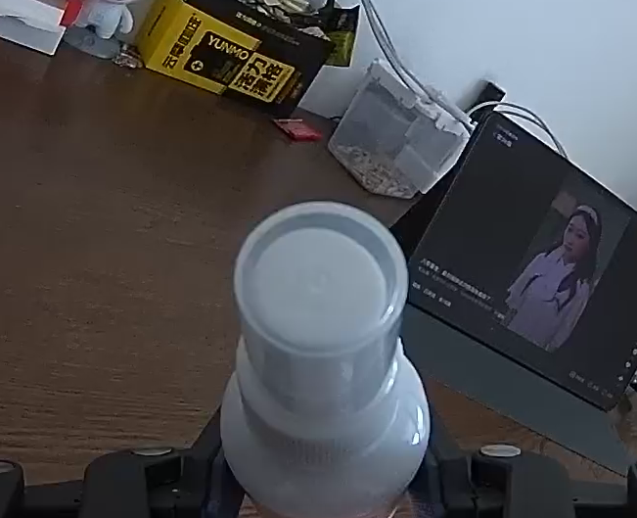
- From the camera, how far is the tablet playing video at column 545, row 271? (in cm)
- 68.0 centimeters.
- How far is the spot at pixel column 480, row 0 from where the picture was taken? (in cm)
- 94.4 centimeters.
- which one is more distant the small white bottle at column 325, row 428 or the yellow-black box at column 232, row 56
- The yellow-black box.
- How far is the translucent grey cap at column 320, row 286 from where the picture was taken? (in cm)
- 8.6 centimeters.
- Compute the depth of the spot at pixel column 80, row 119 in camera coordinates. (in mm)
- 580 millimeters.
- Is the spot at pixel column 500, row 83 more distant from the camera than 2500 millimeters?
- No.
